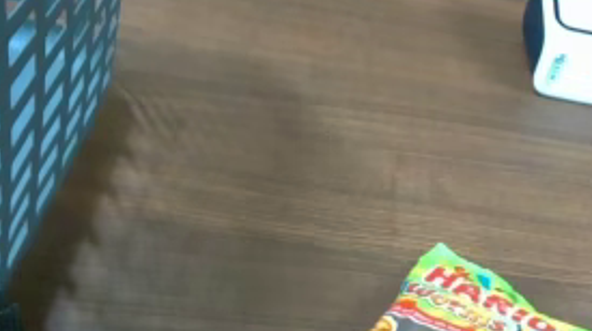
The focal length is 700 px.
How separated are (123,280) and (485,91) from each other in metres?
0.354

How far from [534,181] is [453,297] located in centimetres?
17.2

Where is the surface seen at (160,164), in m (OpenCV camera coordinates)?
(-0.093, -0.002, 0.511)

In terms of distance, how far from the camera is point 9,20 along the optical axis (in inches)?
10.53

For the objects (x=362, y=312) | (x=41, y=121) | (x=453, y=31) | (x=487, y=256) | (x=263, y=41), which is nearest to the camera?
(x=41, y=121)

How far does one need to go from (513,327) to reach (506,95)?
281mm

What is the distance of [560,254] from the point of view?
1.641 feet

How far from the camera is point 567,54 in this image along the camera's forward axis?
59.9 cm

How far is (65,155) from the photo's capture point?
1.471 ft

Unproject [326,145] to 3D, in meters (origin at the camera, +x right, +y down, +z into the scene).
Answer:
(0.025, -0.017, 0.547)

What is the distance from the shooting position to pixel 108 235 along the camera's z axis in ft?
1.521

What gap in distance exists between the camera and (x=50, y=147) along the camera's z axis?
401mm

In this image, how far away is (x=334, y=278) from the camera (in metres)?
0.462

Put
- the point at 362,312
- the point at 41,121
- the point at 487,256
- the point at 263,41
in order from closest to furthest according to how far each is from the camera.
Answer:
the point at 41,121, the point at 362,312, the point at 487,256, the point at 263,41

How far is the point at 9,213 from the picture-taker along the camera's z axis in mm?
360

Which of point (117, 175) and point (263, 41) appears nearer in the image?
point (117, 175)

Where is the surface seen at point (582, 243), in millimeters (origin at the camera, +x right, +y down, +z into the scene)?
(214, 59, 509)

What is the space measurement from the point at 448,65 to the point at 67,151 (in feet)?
1.157

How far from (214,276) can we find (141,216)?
66mm

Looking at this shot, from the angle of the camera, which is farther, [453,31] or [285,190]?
[453,31]

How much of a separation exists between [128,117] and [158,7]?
14.9cm

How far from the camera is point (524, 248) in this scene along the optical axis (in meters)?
0.499
